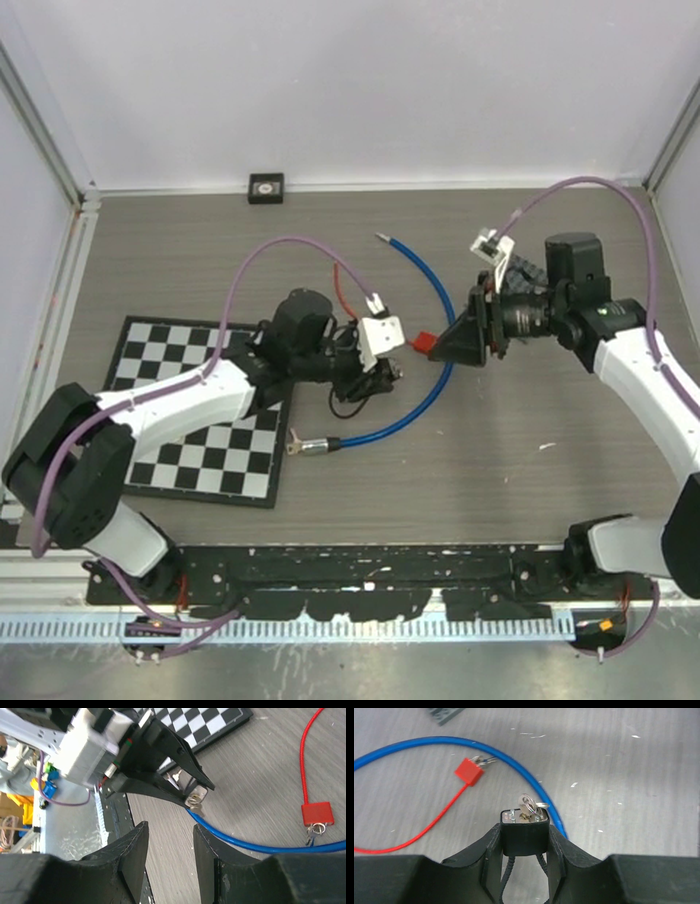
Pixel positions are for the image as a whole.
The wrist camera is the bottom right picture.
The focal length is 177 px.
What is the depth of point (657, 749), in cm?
26.4
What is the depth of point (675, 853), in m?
0.234
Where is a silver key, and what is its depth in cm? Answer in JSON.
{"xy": [525, 803], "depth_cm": 11.9}
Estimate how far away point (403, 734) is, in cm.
30.9
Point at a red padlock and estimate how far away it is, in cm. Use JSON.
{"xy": [469, 771], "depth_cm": 26.3}
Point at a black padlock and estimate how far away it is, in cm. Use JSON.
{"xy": [524, 839], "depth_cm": 12.1}
